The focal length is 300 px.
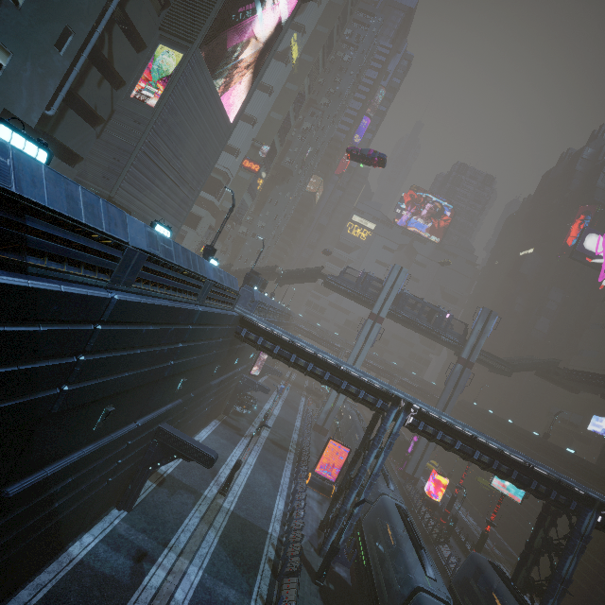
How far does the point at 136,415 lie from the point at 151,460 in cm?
440

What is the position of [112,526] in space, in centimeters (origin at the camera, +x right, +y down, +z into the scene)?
(-963, 1131, 1530)

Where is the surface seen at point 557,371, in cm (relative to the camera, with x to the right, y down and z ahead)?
(3748, 1022, 4450)

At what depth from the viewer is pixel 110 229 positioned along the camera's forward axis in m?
7.84

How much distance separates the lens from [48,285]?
6.30 m

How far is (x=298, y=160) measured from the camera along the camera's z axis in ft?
222

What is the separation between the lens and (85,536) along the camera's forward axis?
46.5 feet

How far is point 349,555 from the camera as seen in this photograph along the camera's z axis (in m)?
23.2

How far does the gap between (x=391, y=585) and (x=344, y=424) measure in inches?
1071

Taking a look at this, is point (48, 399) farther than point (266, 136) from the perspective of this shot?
No

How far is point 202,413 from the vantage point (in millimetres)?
25078

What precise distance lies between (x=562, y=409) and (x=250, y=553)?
67.6 meters

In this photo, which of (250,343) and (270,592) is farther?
(250,343)

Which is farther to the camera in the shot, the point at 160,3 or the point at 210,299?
the point at 160,3

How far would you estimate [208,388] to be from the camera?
2280cm

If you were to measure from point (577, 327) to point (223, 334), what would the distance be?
83.3m

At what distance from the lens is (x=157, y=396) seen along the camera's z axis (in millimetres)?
14953

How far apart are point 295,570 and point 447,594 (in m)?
12.0

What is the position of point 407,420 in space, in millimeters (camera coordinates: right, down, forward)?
(7421, 8286, 21297)

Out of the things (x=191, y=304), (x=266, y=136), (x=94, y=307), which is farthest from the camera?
(x=266, y=136)

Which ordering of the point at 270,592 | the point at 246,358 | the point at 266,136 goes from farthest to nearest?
the point at 266,136 > the point at 246,358 > the point at 270,592

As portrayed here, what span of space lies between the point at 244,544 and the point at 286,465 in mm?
12100

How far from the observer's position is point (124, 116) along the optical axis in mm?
20875
